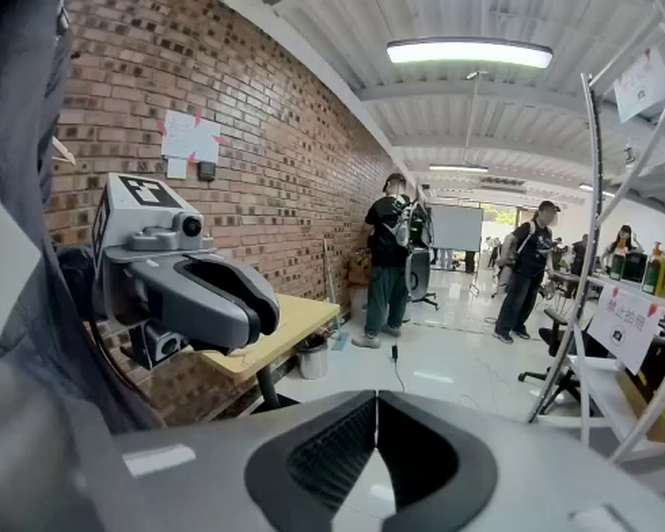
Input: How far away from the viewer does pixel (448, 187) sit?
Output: Approximately 414.5 centimeters.
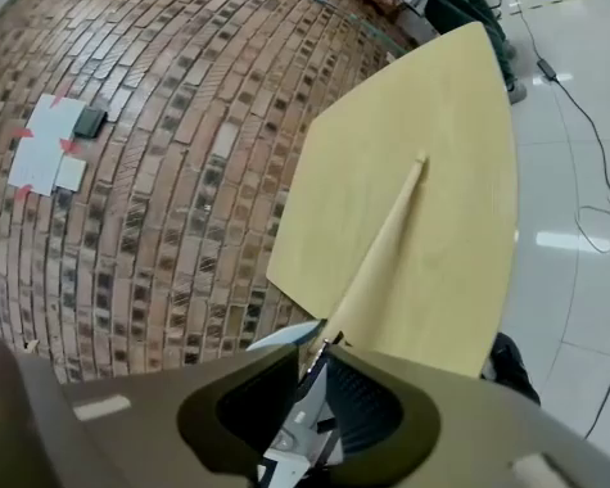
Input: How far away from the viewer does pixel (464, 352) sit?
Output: Approximately 13.7 centimeters.
